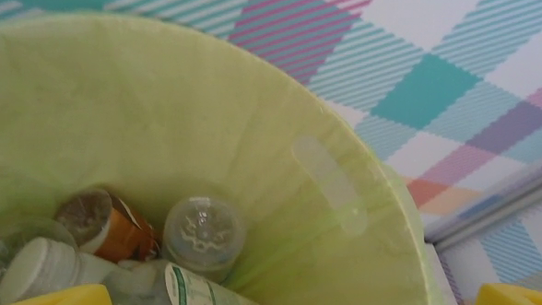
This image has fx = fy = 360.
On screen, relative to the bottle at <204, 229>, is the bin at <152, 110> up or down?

up

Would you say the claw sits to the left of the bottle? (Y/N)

N

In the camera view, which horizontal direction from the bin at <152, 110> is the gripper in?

right

